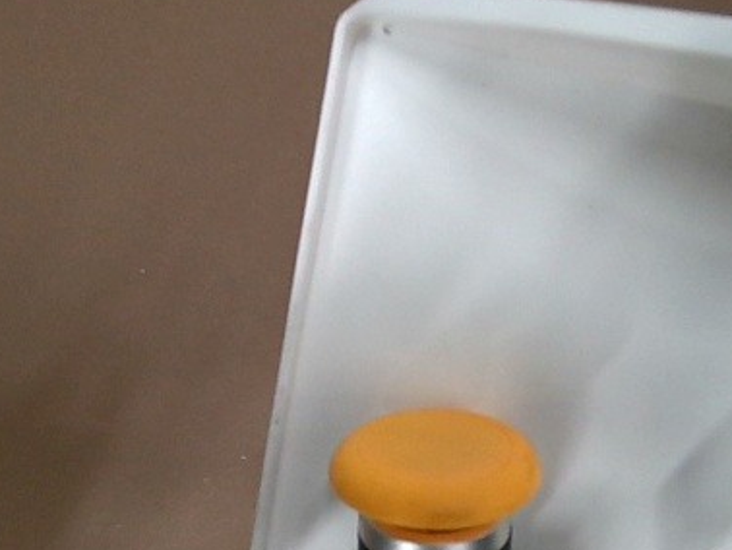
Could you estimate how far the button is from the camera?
approx. 14.9 centimetres
